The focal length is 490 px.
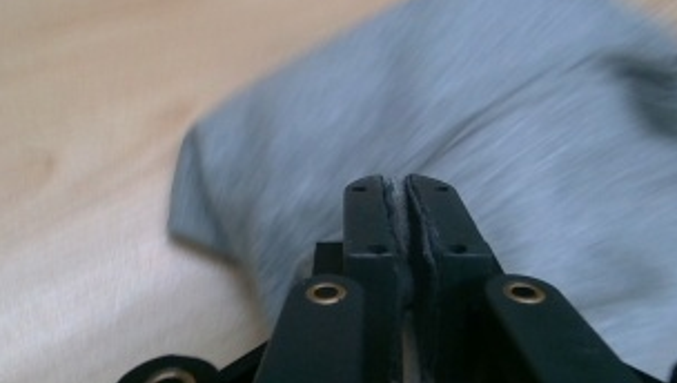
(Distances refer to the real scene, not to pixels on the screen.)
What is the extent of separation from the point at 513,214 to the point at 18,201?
0.16m

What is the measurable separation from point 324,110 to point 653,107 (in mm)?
125

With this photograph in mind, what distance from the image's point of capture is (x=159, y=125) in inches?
6.95

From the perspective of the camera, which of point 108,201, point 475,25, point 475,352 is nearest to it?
point 475,352

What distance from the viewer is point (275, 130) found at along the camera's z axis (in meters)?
0.17

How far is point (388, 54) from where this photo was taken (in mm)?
203

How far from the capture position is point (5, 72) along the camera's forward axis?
0.17 m

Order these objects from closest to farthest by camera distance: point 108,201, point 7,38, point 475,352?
point 475,352 → point 108,201 → point 7,38

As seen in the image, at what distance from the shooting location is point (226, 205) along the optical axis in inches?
6.14

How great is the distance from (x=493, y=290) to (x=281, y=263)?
7.7 centimetres

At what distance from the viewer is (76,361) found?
13.6 cm

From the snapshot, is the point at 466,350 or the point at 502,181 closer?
the point at 466,350

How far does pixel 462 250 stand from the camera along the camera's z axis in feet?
0.26

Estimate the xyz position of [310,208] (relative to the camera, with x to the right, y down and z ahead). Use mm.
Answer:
(-9, 5, 157)

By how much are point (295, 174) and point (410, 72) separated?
0.232ft

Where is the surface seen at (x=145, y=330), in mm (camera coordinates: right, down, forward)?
(-57, 41, 144)

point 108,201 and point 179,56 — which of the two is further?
point 179,56

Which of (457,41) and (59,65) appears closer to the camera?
(59,65)

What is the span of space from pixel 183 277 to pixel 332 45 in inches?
4.38

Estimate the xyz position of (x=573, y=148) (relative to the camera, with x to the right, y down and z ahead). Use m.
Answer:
(0.086, -0.016, 0.175)

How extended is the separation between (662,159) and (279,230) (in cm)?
14.1

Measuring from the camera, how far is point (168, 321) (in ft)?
0.48

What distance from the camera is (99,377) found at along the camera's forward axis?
13.6 centimetres
